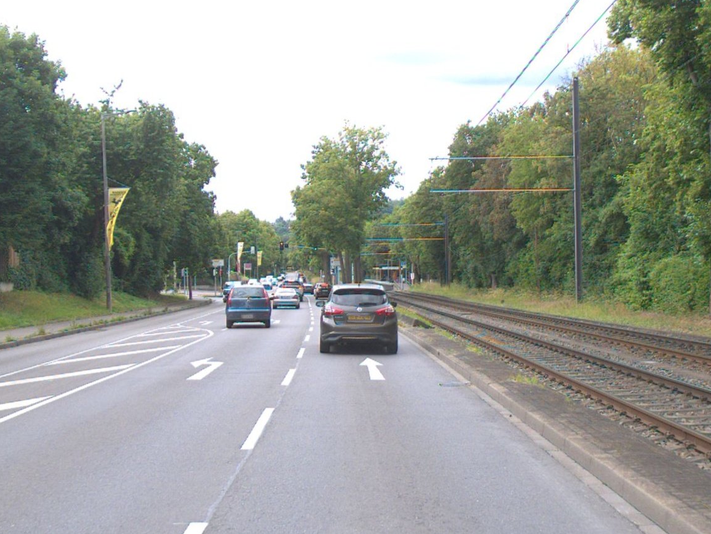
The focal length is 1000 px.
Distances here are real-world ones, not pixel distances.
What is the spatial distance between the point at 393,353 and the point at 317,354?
5.52 ft

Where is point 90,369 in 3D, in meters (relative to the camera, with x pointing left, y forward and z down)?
(5.06, 19.25, 1.87)

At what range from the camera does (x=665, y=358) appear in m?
20.9

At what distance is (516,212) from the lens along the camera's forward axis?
6653 cm

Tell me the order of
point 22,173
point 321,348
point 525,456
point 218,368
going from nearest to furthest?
point 525,456, point 218,368, point 321,348, point 22,173

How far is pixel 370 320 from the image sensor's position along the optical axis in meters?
21.7

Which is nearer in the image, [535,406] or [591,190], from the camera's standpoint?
[535,406]

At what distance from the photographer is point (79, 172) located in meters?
58.5

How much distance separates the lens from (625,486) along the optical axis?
295 inches

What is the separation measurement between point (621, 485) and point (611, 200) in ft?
147

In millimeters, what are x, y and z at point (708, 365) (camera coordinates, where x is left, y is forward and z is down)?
(-6817, 19240, 1803)

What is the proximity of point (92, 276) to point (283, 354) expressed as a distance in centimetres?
4075

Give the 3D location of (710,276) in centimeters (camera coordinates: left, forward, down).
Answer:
(-1130, 3168, 28)

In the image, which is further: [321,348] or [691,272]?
[691,272]

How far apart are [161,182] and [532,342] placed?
3674 centimetres

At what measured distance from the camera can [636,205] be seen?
141 ft

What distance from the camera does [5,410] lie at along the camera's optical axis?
12.8 m

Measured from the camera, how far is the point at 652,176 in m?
37.7

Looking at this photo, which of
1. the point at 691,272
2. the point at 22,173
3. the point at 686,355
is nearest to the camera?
the point at 686,355

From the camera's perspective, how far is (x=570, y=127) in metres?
52.7

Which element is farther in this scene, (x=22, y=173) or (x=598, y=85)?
(x=598, y=85)

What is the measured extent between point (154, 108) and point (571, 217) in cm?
2512

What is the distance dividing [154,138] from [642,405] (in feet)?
161
